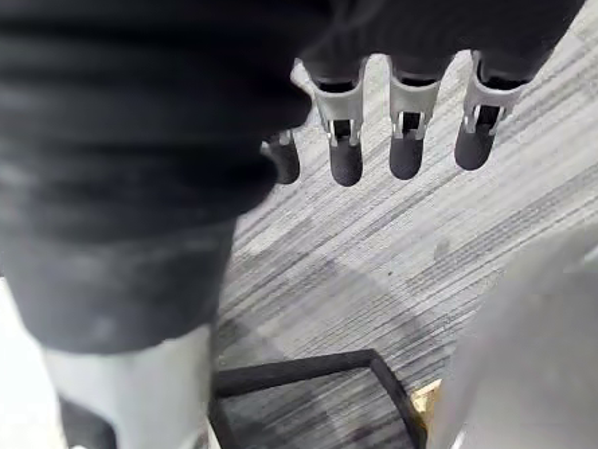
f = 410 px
depth at the spot at pixel 235,383: 415 mm
distance camera to the spot at pixel 434,0: 71 mm
dist the spot at pixel 96,405 to the spot at pixel 559,133: 697 mm
farther item, the spot at pixel 559,133 vs the spot at pixel 548,407: The spot at pixel 559,133
more remote of the spot at pixel 503,192 and the spot at pixel 121,348: The spot at pixel 503,192
measured depth of the spot at pixel 96,405: 68 mm
